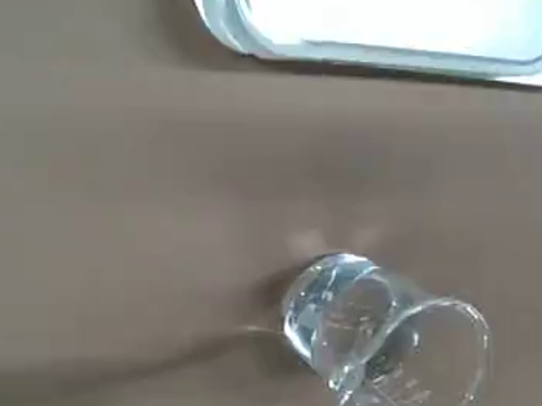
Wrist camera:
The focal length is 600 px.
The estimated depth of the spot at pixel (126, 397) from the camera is 24.0 cm.
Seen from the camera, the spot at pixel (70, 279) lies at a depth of 22.4 cm.
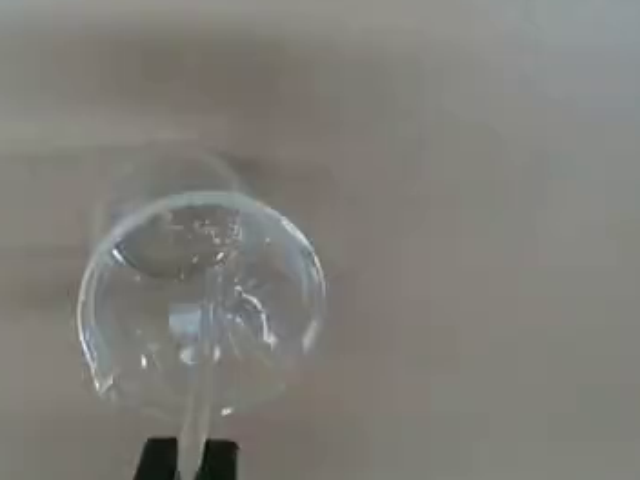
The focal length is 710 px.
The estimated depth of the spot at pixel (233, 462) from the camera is 14.6 cm.
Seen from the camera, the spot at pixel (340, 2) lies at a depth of 29.7 cm.
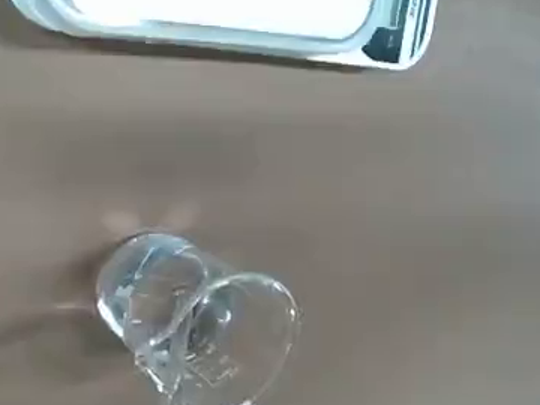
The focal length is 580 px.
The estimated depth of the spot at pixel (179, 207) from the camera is 26.0 cm.
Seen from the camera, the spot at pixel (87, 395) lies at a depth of 25.1 cm.
